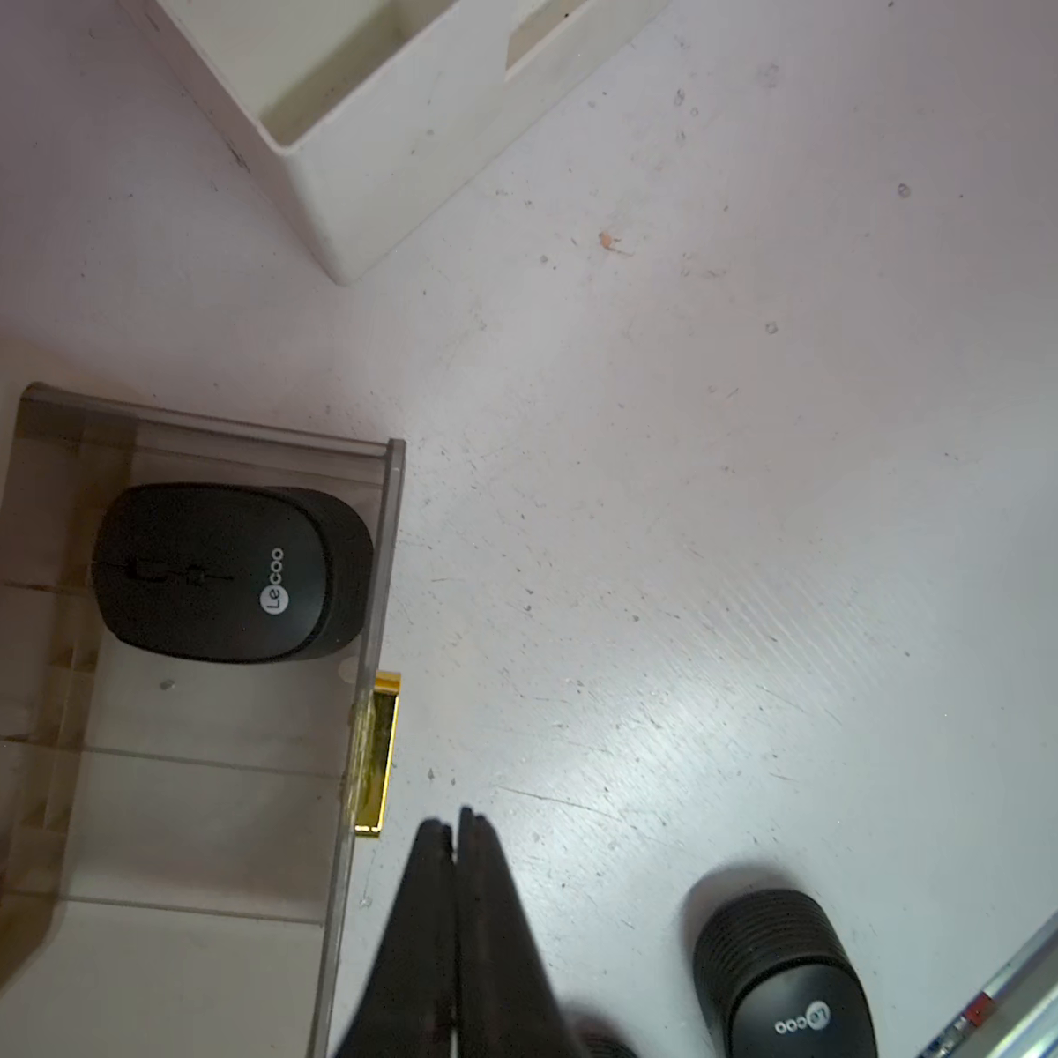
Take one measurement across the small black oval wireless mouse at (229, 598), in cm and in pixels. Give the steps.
Physical span ≈ 5.7 cm
Opposite edges: (226, 662), (236, 486)
Span in pixels = √((236 − 226)² + (662 − 486)²) = 176 px
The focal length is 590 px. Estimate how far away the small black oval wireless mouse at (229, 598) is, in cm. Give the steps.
Distance = focal length × physical span / span in pixels = 590 × 5.7 / 176 = 19.1 cm
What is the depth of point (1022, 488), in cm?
25.3
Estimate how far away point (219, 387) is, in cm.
24.5
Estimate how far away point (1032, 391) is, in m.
0.254
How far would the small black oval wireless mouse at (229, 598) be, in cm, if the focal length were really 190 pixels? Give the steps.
Distance = focal length × physical span / span in pixels = 190 × 5.7 / 176 = 6.2 cm
